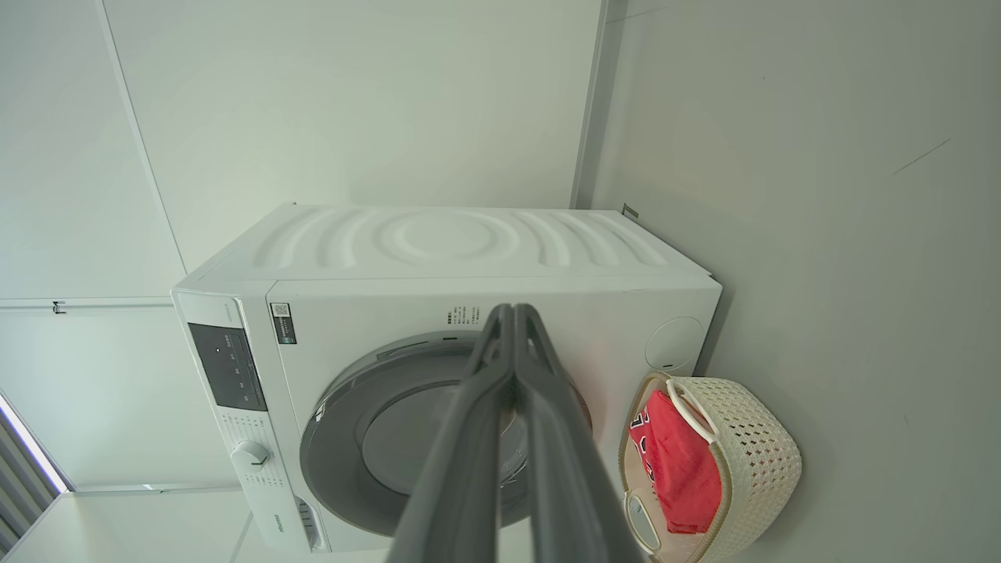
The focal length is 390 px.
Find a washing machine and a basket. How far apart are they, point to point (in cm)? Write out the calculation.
Washing machine: pixel (335, 307), depth: about 54.0 cm
Basket: pixel (752, 446), depth: about 44.7 cm
Gap across the image: about 55.3 cm
Depth gap = 54.0 - 44.7 = 9.3 cm
Total distance = sqrt(gap across the image^2 + depth gap^2) = sqrt(55.3^2 + 9.3^2) = 56.1 cm
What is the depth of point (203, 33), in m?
0.82
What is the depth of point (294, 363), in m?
0.57
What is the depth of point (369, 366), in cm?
56.3
